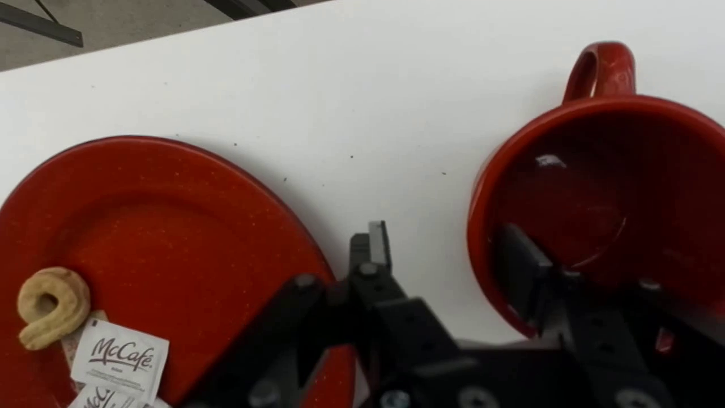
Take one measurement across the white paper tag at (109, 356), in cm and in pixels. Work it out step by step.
True size ≈ 6.2 cm
Edge pixels: (77, 347), (161, 373)
Apparent size = √((161 - 77)² + (373 - 347)²) = 88 px
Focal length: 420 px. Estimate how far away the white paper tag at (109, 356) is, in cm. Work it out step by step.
Depth = focal length × true size / apparent size = 420 × 6.2 / 88 = 29.6 cm
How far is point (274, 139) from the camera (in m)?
0.247
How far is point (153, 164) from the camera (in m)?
0.243
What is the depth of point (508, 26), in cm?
21.4
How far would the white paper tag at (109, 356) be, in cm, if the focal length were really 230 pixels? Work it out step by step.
Depth = focal length × true size / apparent size = 230 × 6.2 / 88 = 16.2 cm
